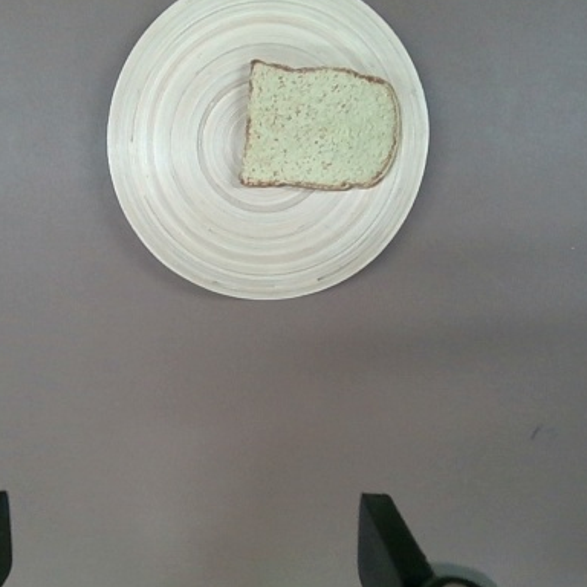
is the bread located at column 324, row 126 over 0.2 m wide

no

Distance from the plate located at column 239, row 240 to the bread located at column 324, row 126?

0.138 m

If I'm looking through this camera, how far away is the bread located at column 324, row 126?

0.561 m

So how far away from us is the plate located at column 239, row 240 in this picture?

0.601 m

